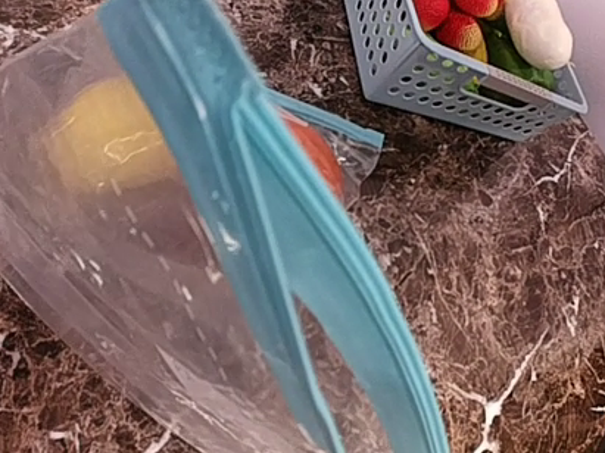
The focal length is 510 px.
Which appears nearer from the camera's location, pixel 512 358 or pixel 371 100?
pixel 512 358

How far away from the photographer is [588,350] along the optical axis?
39.6 centimetres

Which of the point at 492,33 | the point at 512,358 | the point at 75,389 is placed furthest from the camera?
the point at 492,33

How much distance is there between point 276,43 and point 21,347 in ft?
0.903

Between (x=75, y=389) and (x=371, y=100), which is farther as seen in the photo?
(x=371, y=100)

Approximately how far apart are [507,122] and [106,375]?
379 millimetres

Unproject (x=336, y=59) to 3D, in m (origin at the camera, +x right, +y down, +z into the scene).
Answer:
(0.026, -0.135, 0.392)

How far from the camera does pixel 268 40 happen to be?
1.198 ft

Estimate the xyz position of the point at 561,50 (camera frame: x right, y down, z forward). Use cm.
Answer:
(21.1, -14.7, 36.1)

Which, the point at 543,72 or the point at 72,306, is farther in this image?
the point at 543,72

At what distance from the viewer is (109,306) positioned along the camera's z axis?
9.24 inches

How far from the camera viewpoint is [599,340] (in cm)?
40.9

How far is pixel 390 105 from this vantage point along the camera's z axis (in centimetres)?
38.9

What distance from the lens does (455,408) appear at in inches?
12.14

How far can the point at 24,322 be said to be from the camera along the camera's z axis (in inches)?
8.61

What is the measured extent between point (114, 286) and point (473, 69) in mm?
270

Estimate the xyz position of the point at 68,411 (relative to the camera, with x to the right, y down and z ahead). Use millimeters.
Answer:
(-113, 87, 212)

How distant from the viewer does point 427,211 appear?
1.211 ft

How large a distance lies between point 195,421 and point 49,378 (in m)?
0.074

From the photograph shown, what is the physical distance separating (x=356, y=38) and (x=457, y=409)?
0.296 m

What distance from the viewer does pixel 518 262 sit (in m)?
0.396

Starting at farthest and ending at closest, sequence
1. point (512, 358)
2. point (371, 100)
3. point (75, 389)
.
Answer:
point (371, 100)
point (512, 358)
point (75, 389)

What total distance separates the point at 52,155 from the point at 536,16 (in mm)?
377
